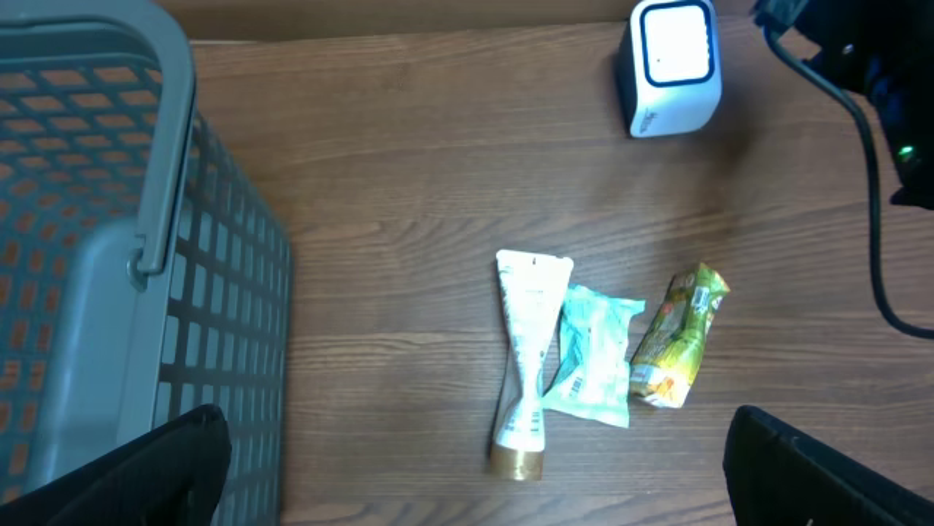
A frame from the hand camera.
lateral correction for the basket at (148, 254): 15.3 cm to the left
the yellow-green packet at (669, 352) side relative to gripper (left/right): Right
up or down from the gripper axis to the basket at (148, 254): Down
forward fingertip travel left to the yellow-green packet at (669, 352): 27.5 cm
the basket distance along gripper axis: 13.2 cm
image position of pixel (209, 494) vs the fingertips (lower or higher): Lower
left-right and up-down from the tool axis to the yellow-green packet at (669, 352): 17.9 cm to the right, then 18.5 cm down
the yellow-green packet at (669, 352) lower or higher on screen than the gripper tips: Higher
